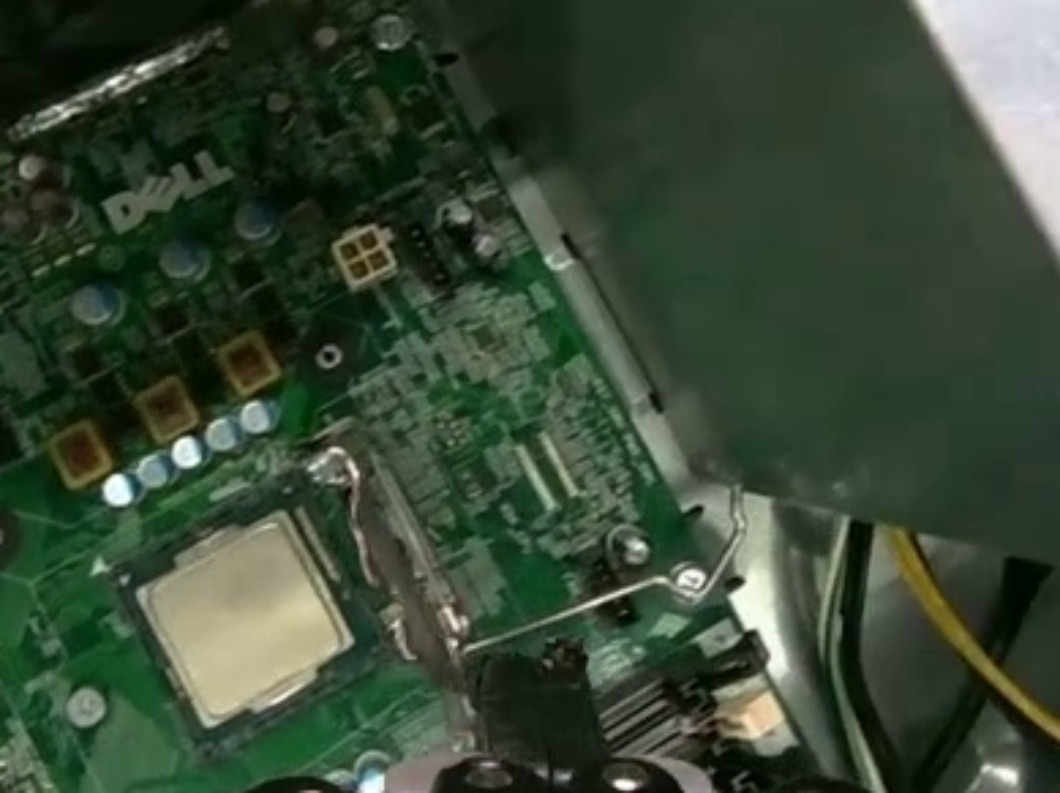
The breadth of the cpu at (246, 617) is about 3.4 cm.
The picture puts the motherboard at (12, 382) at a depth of 21.7 cm.
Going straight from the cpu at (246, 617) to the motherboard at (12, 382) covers 6.7 cm.
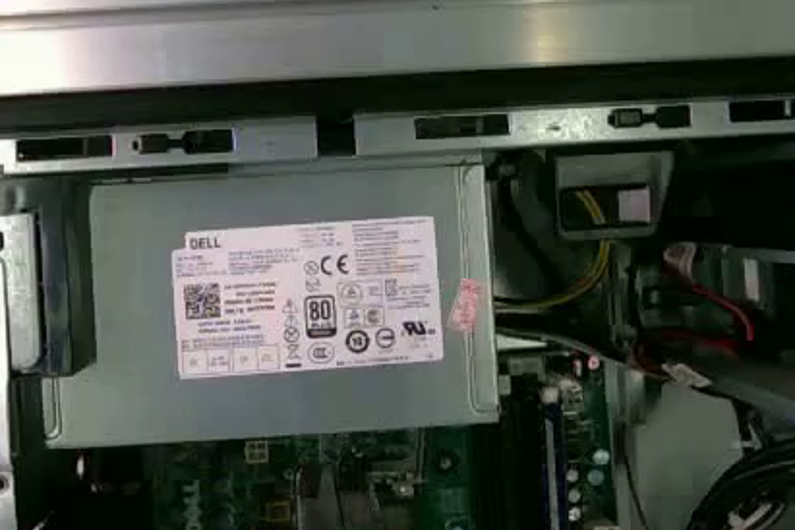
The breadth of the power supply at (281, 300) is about 7.6 cm.
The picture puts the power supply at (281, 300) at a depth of 22.4 cm.
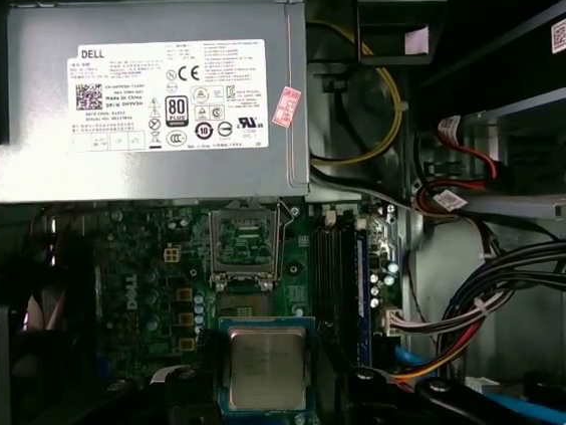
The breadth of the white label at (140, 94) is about 4.2 cm.
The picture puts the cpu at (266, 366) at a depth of 15.1 cm.
